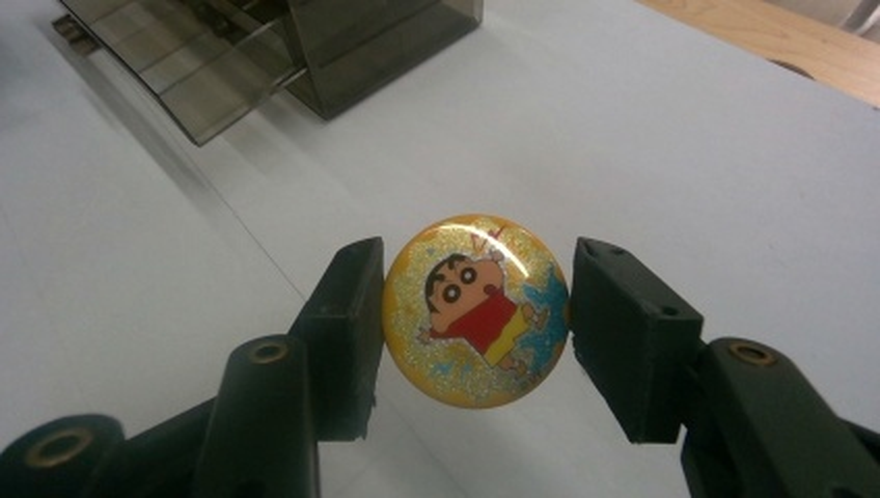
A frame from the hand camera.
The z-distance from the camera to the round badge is 0.085 m.
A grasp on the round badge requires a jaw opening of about 0.036 m.
